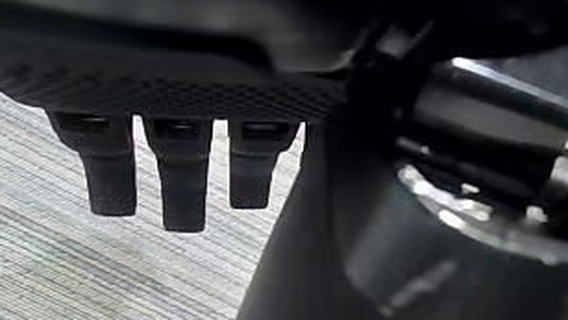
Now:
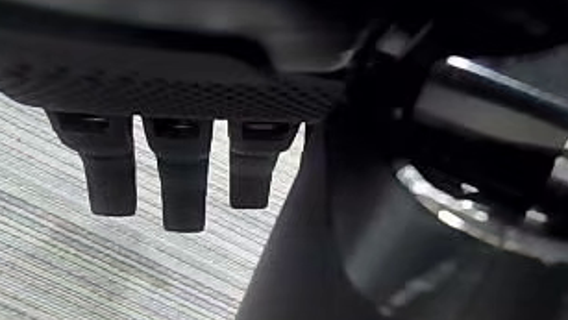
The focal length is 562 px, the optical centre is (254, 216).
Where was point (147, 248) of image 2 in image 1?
[162, 274]
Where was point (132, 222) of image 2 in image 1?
[148, 249]
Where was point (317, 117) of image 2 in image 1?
on the gripper
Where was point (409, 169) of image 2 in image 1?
on the gripper
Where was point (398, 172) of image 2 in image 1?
on the gripper
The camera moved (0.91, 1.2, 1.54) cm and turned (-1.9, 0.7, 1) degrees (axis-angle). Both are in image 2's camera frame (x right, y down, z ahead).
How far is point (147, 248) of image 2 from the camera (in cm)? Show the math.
Same point in image 1: (162, 274)
Lens distortion: small
With the camera's turn undone = (162, 274) rotated by (1.9, -0.7, -1) degrees = (156, 257)
Disparity in x = 156 - 147 = 9 px, too small to triangulate
Depth by eye ≈ 64.7 cm
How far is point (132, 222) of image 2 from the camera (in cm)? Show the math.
Same point in image 1: (148, 249)
Lens distortion: small
With the camera's turn undone = (148, 249) rotated by (1.9, -0.7, -1) degrees = (141, 232)
Disparity in y = 232 - 222 = 10 px
Pixels from centre = 232 - 216 = 16 px
Depth = (focal length · move down - pixels from centre · move ahead) / disparity = (562 · 1.2 - 16 · 1.54) / 10 = (674.4 - 24.64) / 10 = 649.76 / 10 = 65.0 cm
